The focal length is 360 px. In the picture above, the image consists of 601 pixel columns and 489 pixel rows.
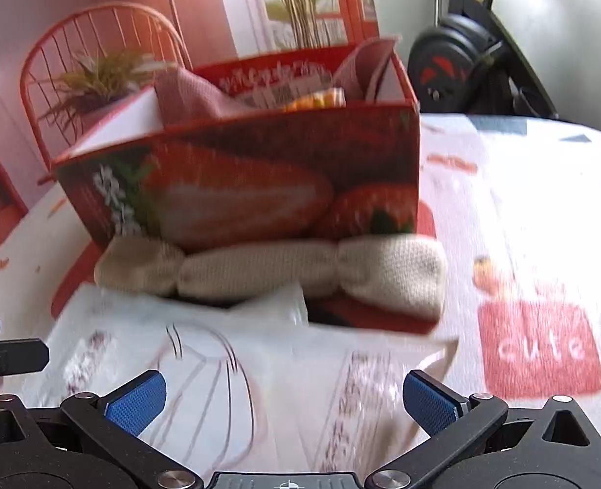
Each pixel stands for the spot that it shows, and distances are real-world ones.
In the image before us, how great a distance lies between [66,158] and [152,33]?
59.8cm

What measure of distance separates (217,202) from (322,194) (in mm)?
81

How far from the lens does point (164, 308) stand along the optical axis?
252mm

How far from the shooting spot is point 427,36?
0.99 meters

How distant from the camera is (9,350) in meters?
0.15

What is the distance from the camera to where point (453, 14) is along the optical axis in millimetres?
862

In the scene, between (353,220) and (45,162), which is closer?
(353,220)

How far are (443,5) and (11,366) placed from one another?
1554mm

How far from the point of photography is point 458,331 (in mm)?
225

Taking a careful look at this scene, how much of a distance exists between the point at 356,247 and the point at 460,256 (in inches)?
3.63

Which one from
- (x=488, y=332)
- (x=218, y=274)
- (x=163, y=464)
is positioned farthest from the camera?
(x=218, y=274)

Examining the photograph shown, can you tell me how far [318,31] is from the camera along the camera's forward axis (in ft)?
2.64

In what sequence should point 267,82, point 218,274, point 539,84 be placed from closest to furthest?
point 218,274
point 267,82
point 539,84

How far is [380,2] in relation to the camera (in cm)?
108.3

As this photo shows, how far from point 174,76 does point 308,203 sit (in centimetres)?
28.6

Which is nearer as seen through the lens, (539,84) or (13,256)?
(13,256)

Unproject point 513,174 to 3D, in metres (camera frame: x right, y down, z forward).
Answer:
(0.237, -0.084, 0.354)

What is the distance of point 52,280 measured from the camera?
0.36 m

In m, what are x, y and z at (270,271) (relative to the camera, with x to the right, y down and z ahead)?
(-0.022, 0.019, 0.263)

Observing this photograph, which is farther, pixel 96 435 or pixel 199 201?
pixel 199 201

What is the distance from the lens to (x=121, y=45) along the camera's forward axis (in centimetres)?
66.6

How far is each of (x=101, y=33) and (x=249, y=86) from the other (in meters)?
0.51

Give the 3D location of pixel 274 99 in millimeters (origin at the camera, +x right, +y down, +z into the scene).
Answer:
(-31, -183, 432)
